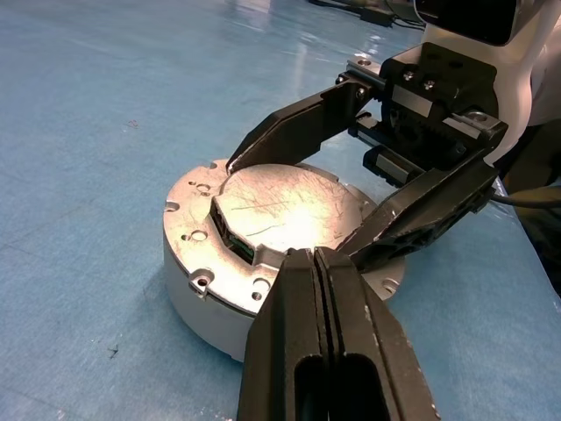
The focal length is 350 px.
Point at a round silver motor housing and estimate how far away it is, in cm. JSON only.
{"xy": [232, 225], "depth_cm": 11.0}
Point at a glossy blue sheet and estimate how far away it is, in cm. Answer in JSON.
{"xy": [125, 94], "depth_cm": 27.1}
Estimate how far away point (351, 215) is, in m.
0.118
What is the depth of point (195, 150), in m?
0.228
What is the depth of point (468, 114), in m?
0.131
